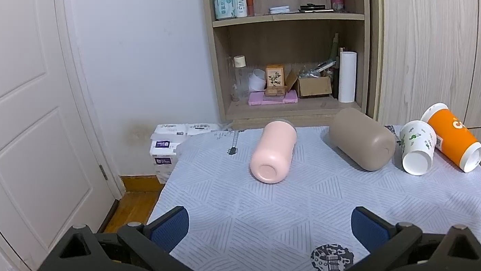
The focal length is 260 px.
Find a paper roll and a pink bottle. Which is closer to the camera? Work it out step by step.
Paper roll: pixel (348, 59), depth ≈ 76.5 cm
Pink bottle: pixel (272, 156), depth ≈ 35.8 cm
Compare the depths: 35.8 < 76.5
Answer: pink bottle
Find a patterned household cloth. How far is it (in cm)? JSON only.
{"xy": [249, 227], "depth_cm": 31.0}
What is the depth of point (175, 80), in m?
1.09
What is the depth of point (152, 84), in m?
1.11
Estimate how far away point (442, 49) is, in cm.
60.2
